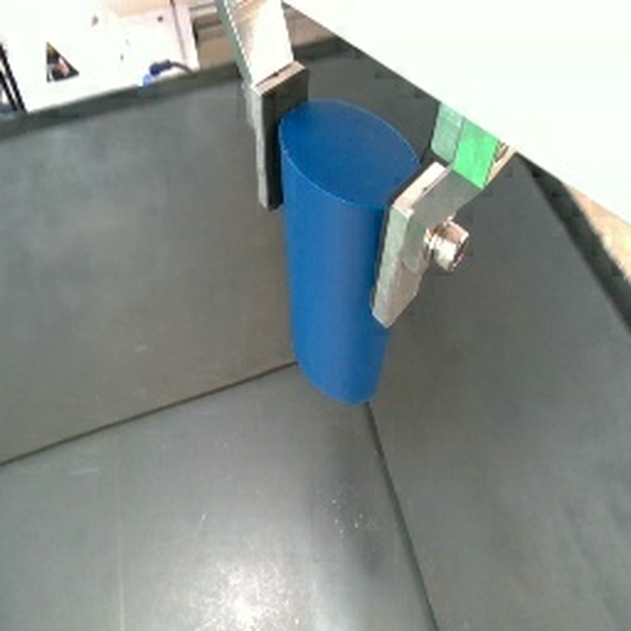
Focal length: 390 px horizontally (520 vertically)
Is the point at column 171, row 306 or the point at column 545, row 304 the nearer one?
That's the point at column 545, row 304.

I'd like the distance from the camera to the point at column 250, row 223. Give it in millimetres.
The depth is 363 millimetres.

Measure the point at column 250, row 223 to the point at column 94, row 131, straight line. Give it in millimetres.
They're about 141 millimetres apart.

From where this photo was taken, how far away is the point at column 252, row 504 in millimetres?
It's roughly 356 millimetres from the lens.

which one closer to camera, the point at column 232, row 375 or the point at column 94, row 131?
The point at column 94, row 131 is nearer the lens.

Is the point at column 250, row 250 out past 900 millimetres from the camera?
no

